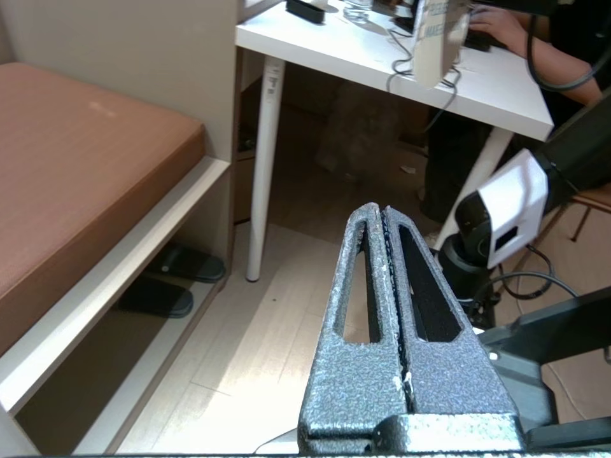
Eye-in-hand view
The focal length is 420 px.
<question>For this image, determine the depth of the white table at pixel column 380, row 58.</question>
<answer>About 30.2 in from the camera.</answer>
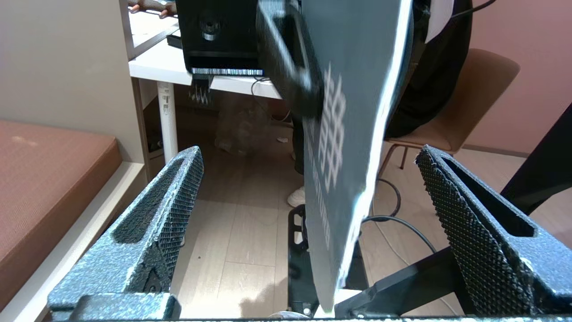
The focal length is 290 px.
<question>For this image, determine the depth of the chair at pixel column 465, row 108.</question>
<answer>About 45.6 in from the camera.</answer>
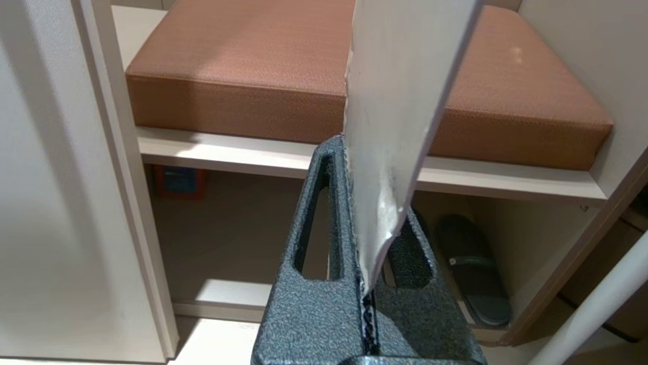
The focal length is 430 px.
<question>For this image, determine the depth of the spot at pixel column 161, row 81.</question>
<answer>About 22.0 in from the camera.</answer>
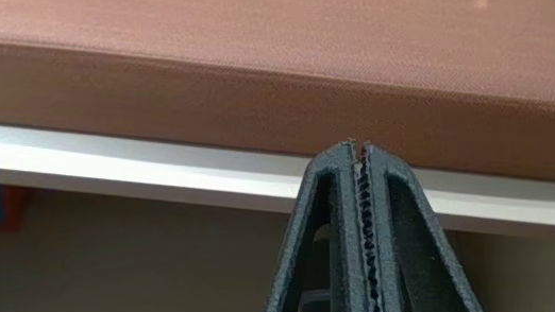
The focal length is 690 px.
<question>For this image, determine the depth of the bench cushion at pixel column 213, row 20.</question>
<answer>About 24.1 in from the camera.</answer>
